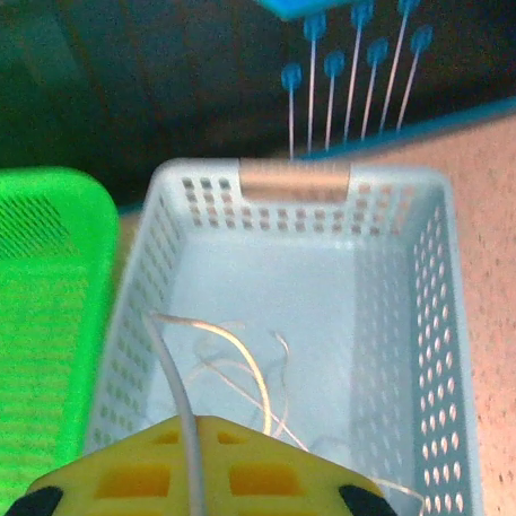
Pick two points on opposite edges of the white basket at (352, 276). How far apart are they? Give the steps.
Real size ~ 21.1 cm
Edge pixels: (124, 280), (469, 365)
Apparent size = sqrt((469 - 124)**2 + (365 - 280)**2) = 355 px
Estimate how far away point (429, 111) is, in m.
0.432
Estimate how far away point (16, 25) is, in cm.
29.3
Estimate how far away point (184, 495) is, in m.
0.062
